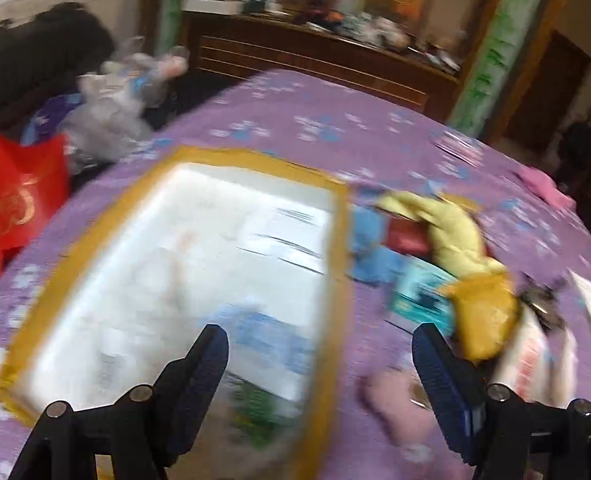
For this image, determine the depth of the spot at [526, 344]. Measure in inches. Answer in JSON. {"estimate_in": 7.3}
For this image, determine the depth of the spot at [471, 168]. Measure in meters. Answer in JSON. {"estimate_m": 0.553}
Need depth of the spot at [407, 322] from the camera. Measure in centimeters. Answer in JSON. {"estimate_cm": 24.5}
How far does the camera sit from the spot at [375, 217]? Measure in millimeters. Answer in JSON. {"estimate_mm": 296}
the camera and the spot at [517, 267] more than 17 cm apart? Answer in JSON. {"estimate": true}
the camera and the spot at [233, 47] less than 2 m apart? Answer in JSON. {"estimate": true}
